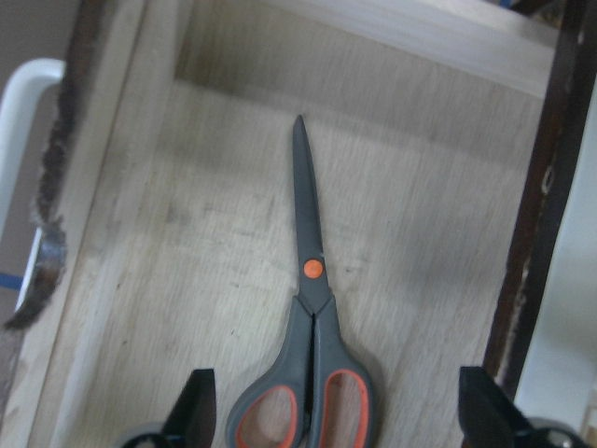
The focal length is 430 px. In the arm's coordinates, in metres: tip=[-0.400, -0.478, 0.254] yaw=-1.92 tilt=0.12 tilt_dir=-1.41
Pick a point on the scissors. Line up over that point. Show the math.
Scissors: pixel (313, 357)
Going straight down, the gripper lands at: (304, 315)
Error right in the image ≈ 0.005 m
Error up in the image ≈ -0.027 m
Image right, in the arm's axes = (cos(yaw), sin(yaw)) = (cos(-1.92), sin(-1.92)) = (-0.342, -0.940)
Image up, in the arm's axes = (-sin(yaw), cos(yaw)) = (0.940, -0.342)
Move = error right × image right + error up × image up = 0.005 × (-0.342, -0.940) + (-0.027) × (0.940, -0.342) = (-0.027, 0.005) m
New position = tip + move = (-0.400, -0.478) + (-0.027, 0.005) = (-0.427, -0.473) m
Length of the move = √((-0.027)² + 0.005²) = 0.027 m
Lined up before the move (within 0.02 m)? 0.027 ≥ 0.02, so no
